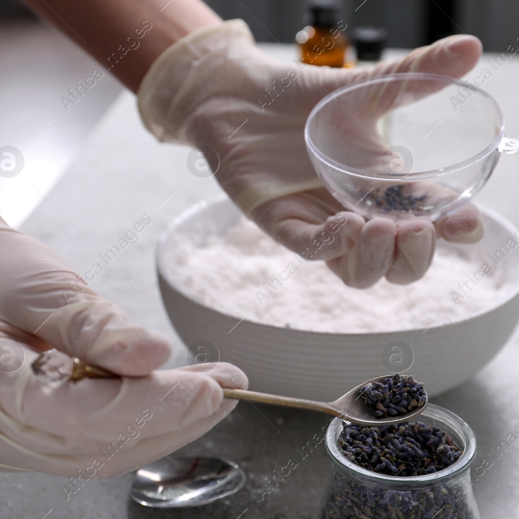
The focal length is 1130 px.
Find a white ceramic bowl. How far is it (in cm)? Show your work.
Pixel: (343, 351)
Edges: (168, 314), (510, 333)
Size in pixels = sqrt((510 - 168)^2 + (333 - 314)^2) = 343 px
Physical size: about 14.2 cm
Depth = focal length * physical size / size in pixels = 1130 * 14.2 / 343 = 46.8 cm
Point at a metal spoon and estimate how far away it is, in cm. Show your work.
Pixel: (335, 408)
Edges: (33, 365), (416, 415)
Size in pixels = sqrt((416 - 33)^2 + (415 - 365)^2) = 386 px
Physical size: about 13.7 cm
Depth = focal length * physical size / size in pixels = 1130 * 13.7 / 386 = 40.1 cm
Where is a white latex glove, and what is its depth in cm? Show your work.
Pixel: (276, 149)
Edges: (161, 55), (470, 242)
Size in pixels = sqrt((470 - 161)^2 + (242 - 55)^2) = 361 px
Physical size: about 16.8 cm
Depth = focal length * physical size / size in pixels = 1130 * 16.8 / 361 = 52.6 cm
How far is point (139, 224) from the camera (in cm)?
64.7
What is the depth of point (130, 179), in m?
0.701
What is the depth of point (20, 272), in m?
0.407
